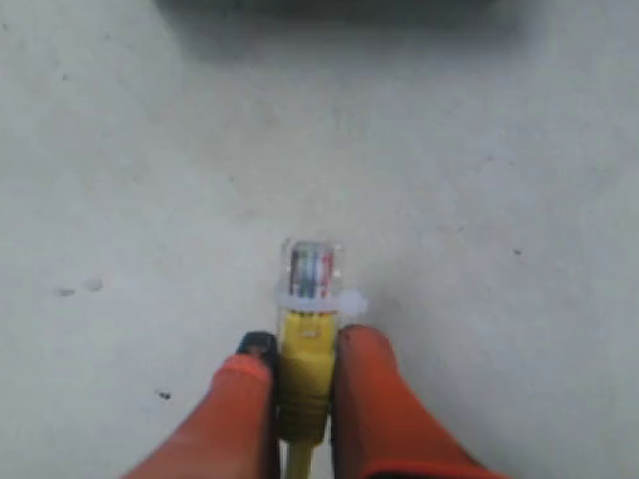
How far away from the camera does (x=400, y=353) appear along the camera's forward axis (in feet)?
0.531

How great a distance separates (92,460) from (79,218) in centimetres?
7.4

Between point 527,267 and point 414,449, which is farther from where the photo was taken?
point 527,267

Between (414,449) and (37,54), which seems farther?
(37,54)

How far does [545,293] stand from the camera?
152mm

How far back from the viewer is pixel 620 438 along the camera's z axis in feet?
0.530

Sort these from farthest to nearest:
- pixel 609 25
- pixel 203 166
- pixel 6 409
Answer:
pixel 6 409, pixel 203 166, pixel 609 25

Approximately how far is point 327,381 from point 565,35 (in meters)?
0.090

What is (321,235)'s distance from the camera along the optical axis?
0.155 m

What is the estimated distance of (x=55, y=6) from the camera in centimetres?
14.7

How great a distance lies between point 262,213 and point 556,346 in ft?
0.262

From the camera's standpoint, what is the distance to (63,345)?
0.573 ft

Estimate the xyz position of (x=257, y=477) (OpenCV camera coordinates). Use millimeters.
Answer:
(-8, 30, 79)

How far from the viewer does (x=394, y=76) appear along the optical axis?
141 millimetres

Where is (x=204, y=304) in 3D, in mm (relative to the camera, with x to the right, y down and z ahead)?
(-30, 17, 165)

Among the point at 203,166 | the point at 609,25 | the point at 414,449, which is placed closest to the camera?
the point at 414,449

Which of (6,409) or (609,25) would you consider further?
(6,409)

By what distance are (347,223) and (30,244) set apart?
0.086 m

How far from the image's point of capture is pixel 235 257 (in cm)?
16.0

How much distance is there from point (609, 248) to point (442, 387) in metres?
0.054

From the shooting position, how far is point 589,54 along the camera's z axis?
13.6 cm

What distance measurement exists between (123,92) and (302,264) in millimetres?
71

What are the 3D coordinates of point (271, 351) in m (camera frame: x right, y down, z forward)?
(-0.008, 0.019, 0.106)
